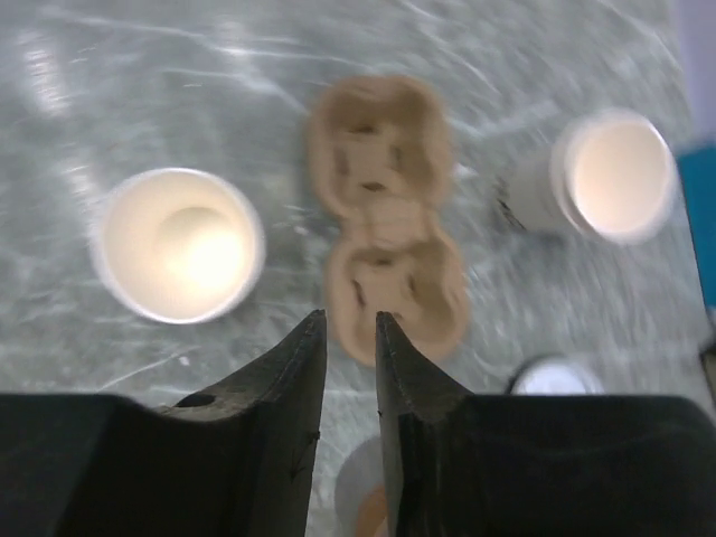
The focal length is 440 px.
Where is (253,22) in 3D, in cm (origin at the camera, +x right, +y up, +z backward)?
(-9.3, 20.0, -35.9)

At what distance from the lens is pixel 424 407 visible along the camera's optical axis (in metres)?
0.07

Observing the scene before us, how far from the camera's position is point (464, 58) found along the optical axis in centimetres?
40.9

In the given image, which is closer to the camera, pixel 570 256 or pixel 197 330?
pixel 197 330

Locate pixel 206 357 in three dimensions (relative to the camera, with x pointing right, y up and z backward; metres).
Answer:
(-0.131, -0.075, -0.360)

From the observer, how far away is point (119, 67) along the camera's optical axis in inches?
13.18

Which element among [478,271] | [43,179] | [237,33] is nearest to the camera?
[43,179]

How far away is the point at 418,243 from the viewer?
34.6 centimetres

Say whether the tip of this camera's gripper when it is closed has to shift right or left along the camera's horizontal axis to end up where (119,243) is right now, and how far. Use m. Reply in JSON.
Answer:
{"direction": "left", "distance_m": 0.137}

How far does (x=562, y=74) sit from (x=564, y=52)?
2.3 centimetres

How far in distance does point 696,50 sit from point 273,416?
0.60m

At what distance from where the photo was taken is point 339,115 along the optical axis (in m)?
0.33

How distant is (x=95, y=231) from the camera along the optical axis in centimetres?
33.6

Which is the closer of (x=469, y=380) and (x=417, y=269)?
(x=417, y=269)

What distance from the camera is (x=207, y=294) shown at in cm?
30.9

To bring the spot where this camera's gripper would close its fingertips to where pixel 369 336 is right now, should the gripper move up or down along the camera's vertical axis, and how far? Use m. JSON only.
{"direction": "down", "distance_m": 0.038}

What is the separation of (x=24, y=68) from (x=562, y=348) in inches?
20.63

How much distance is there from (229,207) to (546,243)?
0.31 m

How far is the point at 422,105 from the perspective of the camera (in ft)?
1.09

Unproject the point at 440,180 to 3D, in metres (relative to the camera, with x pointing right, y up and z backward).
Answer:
(0.056, 0.065, -0.335)

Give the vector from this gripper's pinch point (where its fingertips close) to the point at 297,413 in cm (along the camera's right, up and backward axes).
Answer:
(-1.0, -1.5, 5.0)

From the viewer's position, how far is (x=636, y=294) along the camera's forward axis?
1.553 ft

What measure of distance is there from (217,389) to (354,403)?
32.9cm

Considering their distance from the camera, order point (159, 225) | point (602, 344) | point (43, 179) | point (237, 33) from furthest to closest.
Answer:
point (602, 344)
point (237, 33)
point (43, 179)
point (159, 225)

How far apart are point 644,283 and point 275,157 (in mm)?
410

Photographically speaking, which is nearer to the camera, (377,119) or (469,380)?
(377,119)

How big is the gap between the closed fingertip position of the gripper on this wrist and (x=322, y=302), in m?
0.24
